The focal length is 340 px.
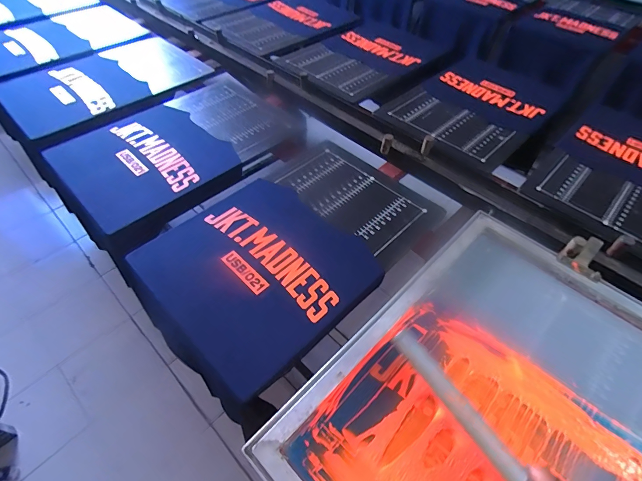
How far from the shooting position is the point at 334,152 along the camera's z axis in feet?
3.005

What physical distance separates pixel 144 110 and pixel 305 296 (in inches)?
30.30

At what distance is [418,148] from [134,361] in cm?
135.6

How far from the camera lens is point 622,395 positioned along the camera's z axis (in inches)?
21.66

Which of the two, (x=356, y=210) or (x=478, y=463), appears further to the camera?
(x=356, y=210)

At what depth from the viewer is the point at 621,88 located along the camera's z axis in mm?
1295

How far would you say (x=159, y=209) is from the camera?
0.776 metres

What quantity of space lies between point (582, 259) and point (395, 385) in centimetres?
46.3

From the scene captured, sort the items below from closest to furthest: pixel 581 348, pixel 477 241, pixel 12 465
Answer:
pixel 581 348, pixel 477 241, pixel 12 465

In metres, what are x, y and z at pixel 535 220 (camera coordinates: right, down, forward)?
(0.489, -0.045, 0.783)

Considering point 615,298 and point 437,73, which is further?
point 437,73

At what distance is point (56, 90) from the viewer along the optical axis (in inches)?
40.34

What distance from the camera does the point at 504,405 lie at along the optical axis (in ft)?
1.745

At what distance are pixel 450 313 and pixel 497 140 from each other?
59.1 centimetres

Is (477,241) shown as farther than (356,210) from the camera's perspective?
No

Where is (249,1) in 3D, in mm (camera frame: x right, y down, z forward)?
(-327, -1096, 1574)

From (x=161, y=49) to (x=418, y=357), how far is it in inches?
54.13

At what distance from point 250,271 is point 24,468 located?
1139 millimetres

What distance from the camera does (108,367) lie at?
136.1cm

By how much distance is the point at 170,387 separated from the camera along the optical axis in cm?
140.8

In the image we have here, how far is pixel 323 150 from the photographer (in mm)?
919

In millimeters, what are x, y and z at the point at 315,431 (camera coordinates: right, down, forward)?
(-8, 278, 498)

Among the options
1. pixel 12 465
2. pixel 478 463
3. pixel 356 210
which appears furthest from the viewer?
pixel 12 465
